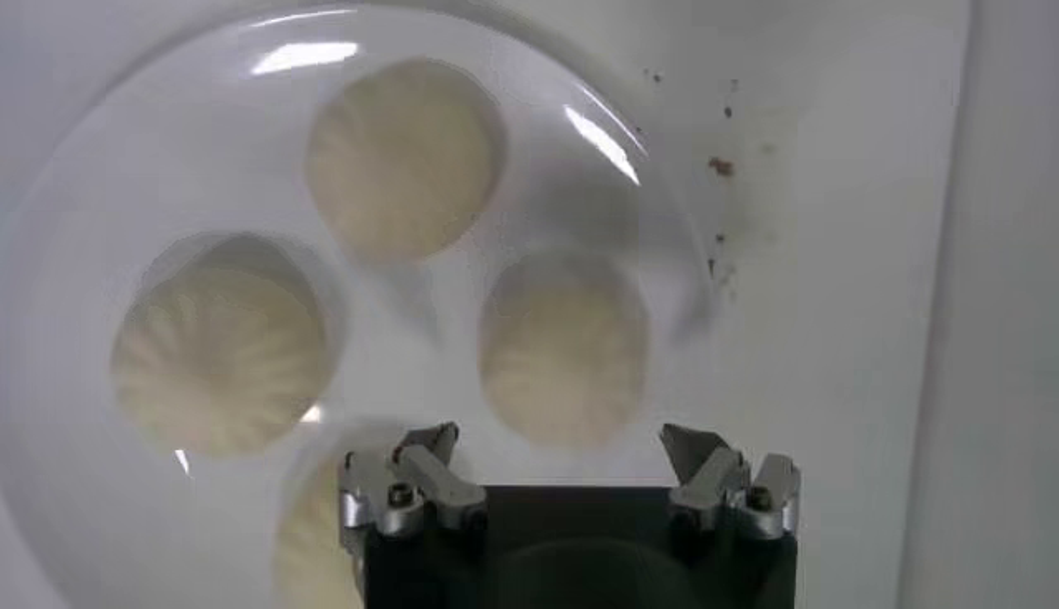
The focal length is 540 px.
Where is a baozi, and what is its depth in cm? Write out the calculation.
Location: (563, 343)
Opposite edges: (557, 446), (569, 255)
Span in the image = sqrt((569 - 557)^2 + (446 - 255)^2) = 191 px
Real span ≈ 9.8 cm
Distance from the camera = focal length * real span / span in the image = 540 * 9.8 / 191 = 27.7 cm
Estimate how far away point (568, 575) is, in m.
0.130
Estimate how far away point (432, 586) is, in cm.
12.6
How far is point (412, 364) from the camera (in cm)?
26.3
